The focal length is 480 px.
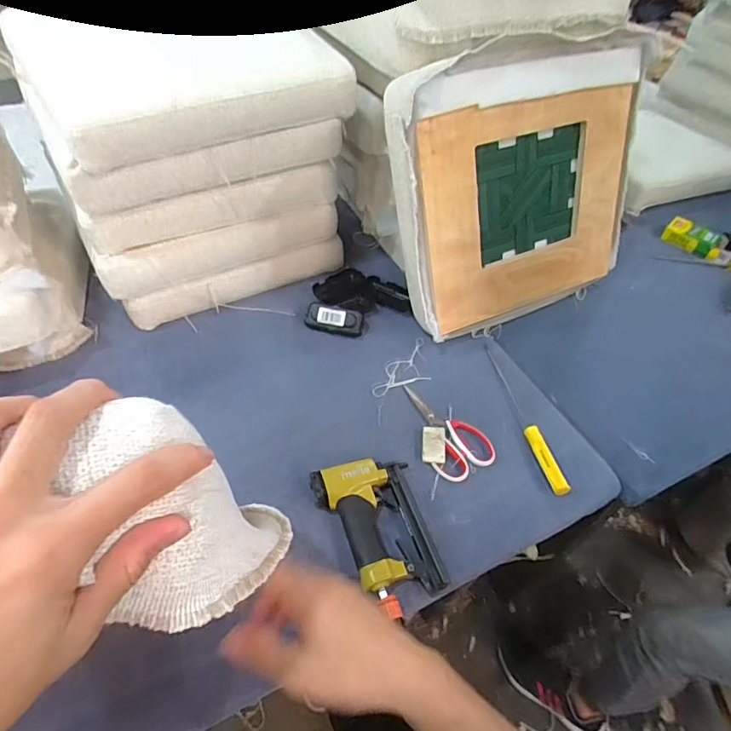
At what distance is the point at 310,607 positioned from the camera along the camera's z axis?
352mm

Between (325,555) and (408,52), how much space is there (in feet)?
2.439

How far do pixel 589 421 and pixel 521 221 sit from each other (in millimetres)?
380

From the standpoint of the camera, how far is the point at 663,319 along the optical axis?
107.8 centimetres

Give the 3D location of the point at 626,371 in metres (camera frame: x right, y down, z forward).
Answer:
(0.495, 0.010, 0.906)

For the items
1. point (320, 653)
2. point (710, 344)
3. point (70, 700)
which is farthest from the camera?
point (710, 344)

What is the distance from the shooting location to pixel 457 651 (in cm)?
127.8

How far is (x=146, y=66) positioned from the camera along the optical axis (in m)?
0.842

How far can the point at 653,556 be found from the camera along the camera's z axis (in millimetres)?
1455

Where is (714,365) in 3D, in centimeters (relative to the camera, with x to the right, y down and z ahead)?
(74.8, -0.1, 102.4)

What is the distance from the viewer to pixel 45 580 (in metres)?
0.184

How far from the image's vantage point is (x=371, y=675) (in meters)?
0.322

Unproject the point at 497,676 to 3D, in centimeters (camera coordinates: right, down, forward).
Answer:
(34.5, 81.4, 125.3)

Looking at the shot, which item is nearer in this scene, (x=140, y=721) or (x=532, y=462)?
(x=140, y=721)

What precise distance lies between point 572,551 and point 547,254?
0.978m

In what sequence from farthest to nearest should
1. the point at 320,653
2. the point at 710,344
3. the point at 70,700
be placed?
the point at 710,344, the point at 70,700, the point at 320,653

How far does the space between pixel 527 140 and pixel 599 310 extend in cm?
39.9

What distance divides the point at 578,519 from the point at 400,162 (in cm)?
60.7

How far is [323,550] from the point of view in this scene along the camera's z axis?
636mm

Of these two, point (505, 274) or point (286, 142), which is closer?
point (286, 142)

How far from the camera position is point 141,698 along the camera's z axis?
53.0 cm

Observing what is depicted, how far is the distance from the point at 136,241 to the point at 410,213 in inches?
17.66

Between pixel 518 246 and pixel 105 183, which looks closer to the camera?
pixel 105 183
